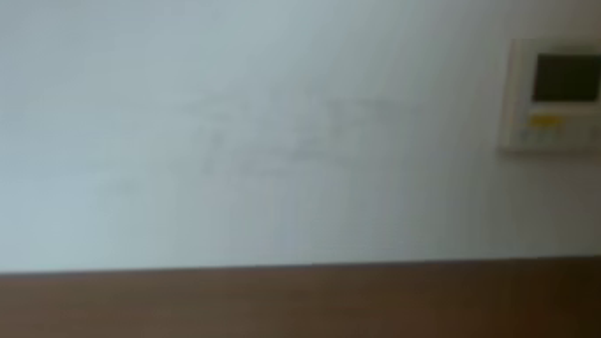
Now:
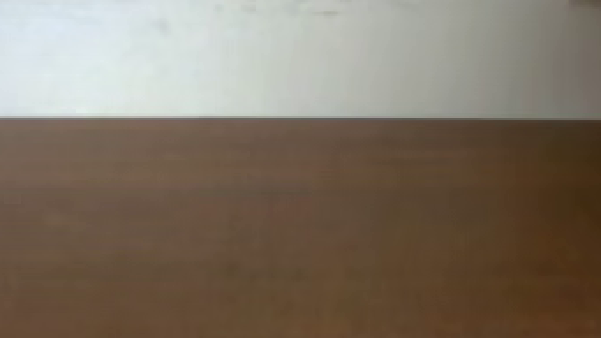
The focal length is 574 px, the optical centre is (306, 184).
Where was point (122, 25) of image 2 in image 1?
[89, 188]
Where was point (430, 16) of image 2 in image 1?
[373, 174]
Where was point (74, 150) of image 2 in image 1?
[37, 310]
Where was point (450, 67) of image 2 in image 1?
[394, 218]
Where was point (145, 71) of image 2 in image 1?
[109, 229]
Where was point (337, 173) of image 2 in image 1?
[290, 326]
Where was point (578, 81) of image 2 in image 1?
[512, 226]
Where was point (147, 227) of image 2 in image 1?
out of view
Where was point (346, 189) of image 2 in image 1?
out of view
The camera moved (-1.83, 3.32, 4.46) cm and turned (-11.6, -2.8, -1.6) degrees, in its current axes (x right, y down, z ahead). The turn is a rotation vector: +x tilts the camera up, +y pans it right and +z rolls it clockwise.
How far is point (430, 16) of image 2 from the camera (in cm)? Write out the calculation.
Match in image 1: (373, 174)
Lens distortion: small
With the camera's turn undone = (373, 174) rotated by (11.6, 2.8, 1.6) degrees = (406, 58)
Shift in y = 58 - 16 = 42 px
Pixels from centre = 58 - 184 = -126 px
Depth = (focal length * move down - pixels from centre * move ahead) / shift = (574 * 3.32 - (-126) * 4.46) / 42 = (1905.68 - (-561.96)) / 42 = 2467.64 / 42 = 58.8 cm
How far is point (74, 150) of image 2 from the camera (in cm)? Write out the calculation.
Match in image 1: (37, 310)
Lens distortion: small
With the camera's turn undone = (37, 310) rotated by (11.6, 2.8, 1.6) degrees = (74, 184)
Shift in y = 184 - 150 = 34 px
Pixels from centre = 184 - 184 = 0 px
Depth = (focal length * move down - pixels from centre * move ahead) / shift = (574 * 3.32 - 0 * 4.46) / 34 = (1905.68 - 0) / 34 = 1905.68 / 34 = 56.0 cm
